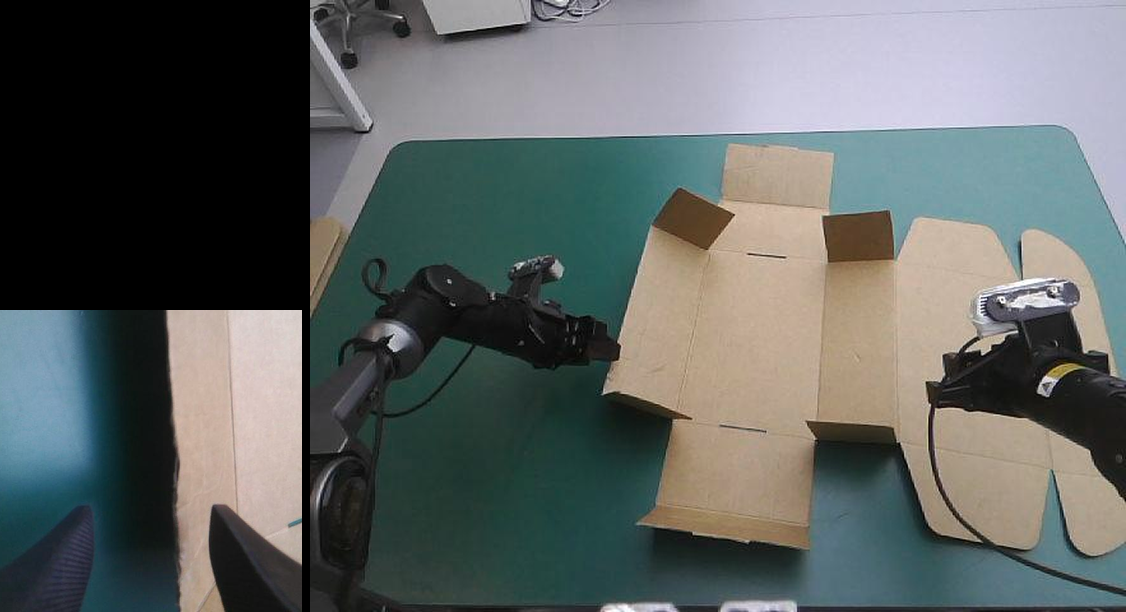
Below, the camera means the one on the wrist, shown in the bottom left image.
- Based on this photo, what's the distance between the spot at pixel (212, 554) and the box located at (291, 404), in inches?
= 7.0
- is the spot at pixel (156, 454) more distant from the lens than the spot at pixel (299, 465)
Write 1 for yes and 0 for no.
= 0
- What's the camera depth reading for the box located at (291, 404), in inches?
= 9.8
